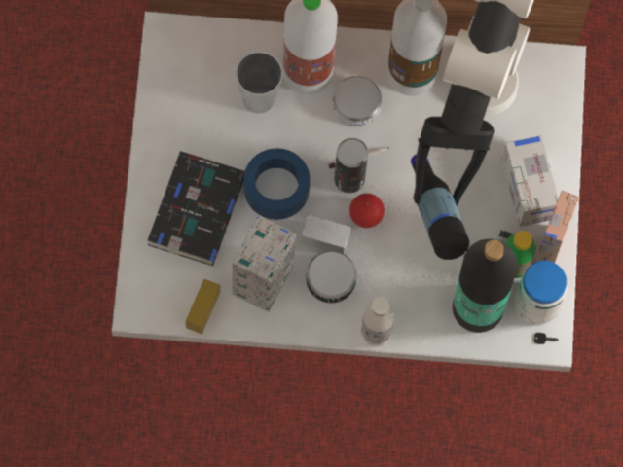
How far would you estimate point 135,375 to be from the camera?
5.254 m

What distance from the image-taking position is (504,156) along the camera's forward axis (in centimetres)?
457.4

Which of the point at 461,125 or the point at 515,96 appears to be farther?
the point at 515,96

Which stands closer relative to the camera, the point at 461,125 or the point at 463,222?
the point at 461,125

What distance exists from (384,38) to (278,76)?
0.758 feet

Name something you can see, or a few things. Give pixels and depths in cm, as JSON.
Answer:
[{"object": "block", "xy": [202, 306], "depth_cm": 447.1}, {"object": "bottle", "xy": [522, 250], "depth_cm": 444.1}]

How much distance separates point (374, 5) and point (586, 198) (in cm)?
77.1

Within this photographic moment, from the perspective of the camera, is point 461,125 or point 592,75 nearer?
point 461,125

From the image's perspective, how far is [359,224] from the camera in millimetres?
4535

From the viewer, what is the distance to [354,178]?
451.7 centimetres

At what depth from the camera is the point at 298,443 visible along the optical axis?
17.115ft

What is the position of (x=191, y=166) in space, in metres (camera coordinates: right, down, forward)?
(-0.206, -0.114, 4.569)

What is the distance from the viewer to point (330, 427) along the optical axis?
5.228m

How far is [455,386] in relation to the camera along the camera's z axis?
17.264 ft

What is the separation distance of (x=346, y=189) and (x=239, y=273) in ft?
0.934

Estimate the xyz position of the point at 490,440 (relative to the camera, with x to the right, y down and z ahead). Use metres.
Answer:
(0.350, 0.405, 5.228)

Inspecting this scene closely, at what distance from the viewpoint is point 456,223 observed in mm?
4340

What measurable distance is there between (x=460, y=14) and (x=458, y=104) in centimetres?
63.1
